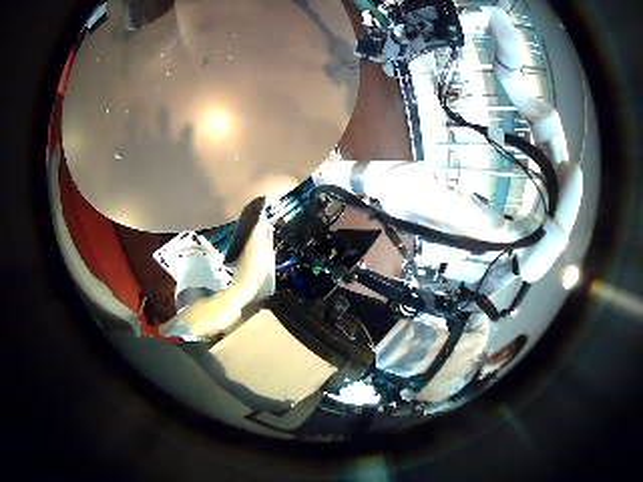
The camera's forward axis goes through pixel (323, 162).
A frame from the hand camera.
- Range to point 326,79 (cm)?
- 37.6 cm.
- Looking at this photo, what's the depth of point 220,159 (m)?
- 0.229 m.
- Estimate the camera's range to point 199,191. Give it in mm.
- 207 mm.
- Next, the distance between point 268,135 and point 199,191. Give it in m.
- 0.162 m.
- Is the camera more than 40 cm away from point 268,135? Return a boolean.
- False
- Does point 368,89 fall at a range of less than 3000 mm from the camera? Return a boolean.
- True
